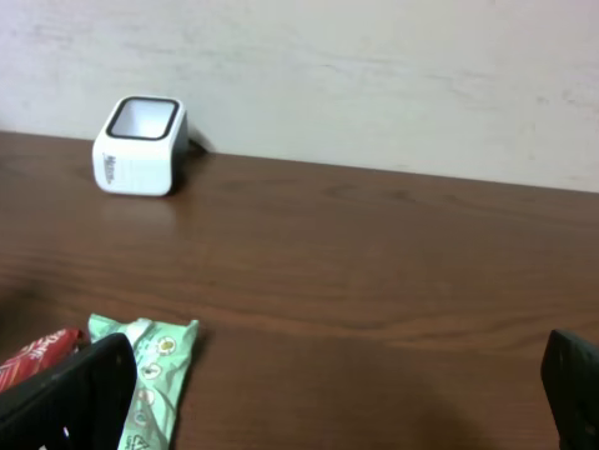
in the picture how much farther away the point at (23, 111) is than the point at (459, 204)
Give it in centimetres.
9.5
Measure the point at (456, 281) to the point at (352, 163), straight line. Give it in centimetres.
27.3
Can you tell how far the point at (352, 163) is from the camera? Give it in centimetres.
60.0
